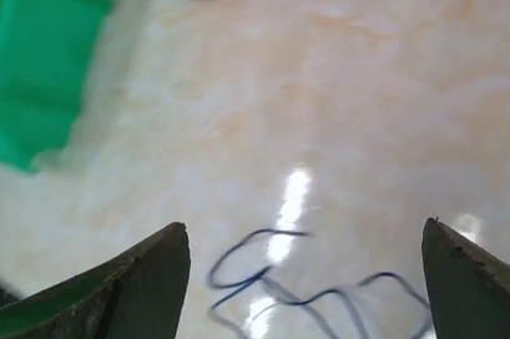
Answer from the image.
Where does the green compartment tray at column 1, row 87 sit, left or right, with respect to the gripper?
Left
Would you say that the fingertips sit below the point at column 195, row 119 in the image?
Yes
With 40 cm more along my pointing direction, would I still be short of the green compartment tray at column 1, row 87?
No
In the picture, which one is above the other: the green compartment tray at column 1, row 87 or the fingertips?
The green compartment tray at column 1, row 87
